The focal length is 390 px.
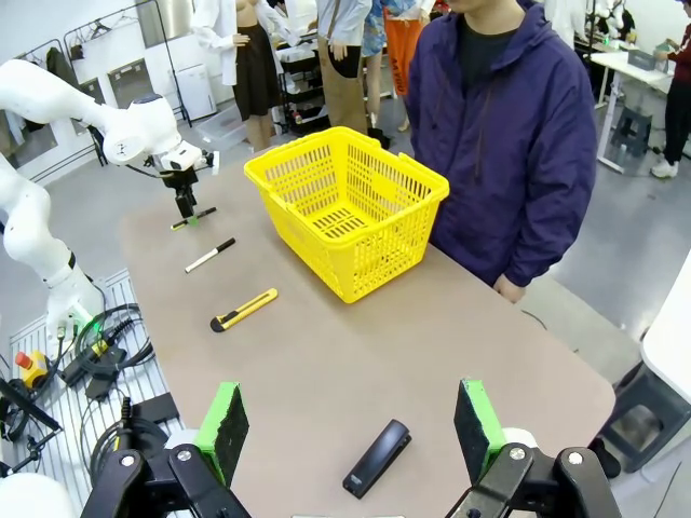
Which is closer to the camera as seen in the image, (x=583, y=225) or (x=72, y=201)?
(x=583, y=225)

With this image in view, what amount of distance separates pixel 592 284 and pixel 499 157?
5.469 feet

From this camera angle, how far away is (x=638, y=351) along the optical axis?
1533mm

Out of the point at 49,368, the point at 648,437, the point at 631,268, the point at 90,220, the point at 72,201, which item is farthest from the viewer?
the point at 72,201

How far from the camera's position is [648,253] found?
1.98 m

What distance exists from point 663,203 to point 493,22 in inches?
112.08

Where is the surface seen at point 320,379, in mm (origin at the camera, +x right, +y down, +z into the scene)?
(-42, 180, 619)

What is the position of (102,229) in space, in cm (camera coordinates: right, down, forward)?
(-189.2, -30.2, 263.1)

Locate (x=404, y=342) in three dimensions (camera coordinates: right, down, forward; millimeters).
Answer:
(100, 127, 655)

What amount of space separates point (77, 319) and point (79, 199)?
9.632ft

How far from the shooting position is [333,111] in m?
2.26

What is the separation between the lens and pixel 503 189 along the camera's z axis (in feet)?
2.20

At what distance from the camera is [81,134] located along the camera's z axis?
3458mm

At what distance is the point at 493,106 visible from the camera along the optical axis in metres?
0.60

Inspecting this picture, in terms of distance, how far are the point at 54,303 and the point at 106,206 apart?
97.23 inches

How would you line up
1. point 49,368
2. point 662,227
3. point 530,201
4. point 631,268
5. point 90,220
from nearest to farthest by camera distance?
point 530,201, point 49,368, point 631,268, point 662,227, point 90,220

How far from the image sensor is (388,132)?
3225mm

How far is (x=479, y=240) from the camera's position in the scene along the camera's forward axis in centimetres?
77.3

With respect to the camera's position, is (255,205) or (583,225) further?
(583,225)

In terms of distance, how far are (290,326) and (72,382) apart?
24.06 inches

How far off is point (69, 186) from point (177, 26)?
202.2 centimetres

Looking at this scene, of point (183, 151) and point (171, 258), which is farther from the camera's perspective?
point (171, 258)

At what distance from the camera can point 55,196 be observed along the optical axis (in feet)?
10.48
